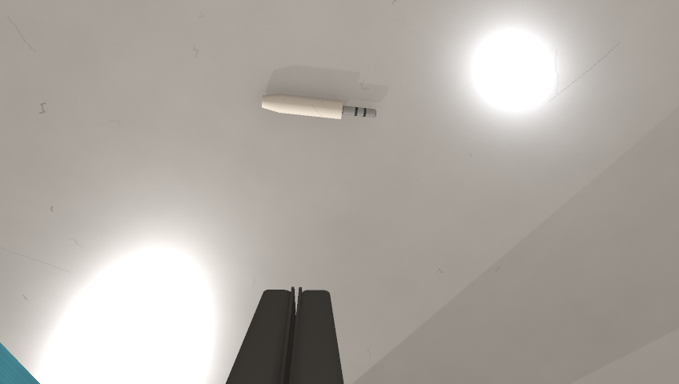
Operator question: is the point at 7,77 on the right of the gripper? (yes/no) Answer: No
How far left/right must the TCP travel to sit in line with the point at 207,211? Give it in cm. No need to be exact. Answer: Laterally, the point at 207,211 lies away from the gripper tips by 5 cm to the left.
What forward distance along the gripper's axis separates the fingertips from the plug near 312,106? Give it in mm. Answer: The forward offset of the plug near 312,106 from the gripper's fingertips along the tool axis is 98 mm.
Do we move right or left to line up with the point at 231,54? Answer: In the photo, the point at 231,54 is found to the left of the gripper.
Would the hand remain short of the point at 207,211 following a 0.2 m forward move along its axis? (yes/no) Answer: No
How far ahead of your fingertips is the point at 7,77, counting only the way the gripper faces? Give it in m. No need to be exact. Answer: In the pointing direction, the distance still to close between the jaws and the point at 7,77 is 0.10 m.
